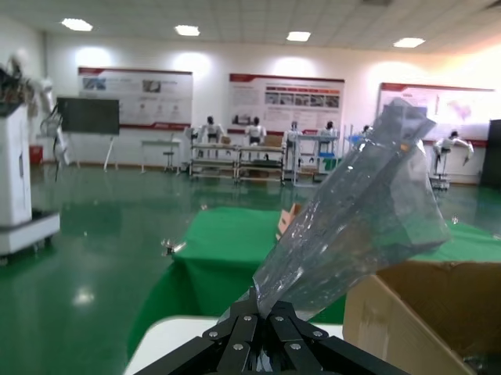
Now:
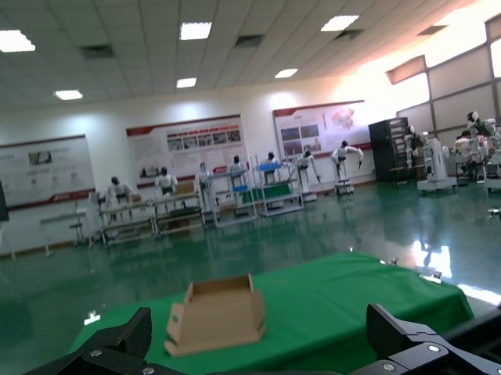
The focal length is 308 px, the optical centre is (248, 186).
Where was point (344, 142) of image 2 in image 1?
[455, 133]
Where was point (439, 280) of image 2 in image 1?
out of view
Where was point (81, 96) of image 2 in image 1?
[197, 33]
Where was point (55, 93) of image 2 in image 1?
[176, 27]
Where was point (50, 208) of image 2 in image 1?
[151, 133]
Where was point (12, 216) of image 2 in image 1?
[122, 133]
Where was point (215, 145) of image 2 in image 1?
[311, 107]
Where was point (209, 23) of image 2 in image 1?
out of view
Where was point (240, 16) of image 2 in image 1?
out of view
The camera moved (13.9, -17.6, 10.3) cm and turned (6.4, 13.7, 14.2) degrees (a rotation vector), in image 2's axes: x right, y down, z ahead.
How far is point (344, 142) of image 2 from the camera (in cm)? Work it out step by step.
In image 1: (455, 133)
Lens distortion: small
With the camera's turn undone = (455, 133) rotated by (-6.4, -13.7, -14.2) degrees = (347, 137)
Disparity in y = 137 - 142 = -5 px, too small to triangulate
Depth by eye ~ 872.4 cm
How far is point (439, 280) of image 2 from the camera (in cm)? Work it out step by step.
In image 1: out of view, so can't triangulate
Depth by eye ~ 99.3 cm
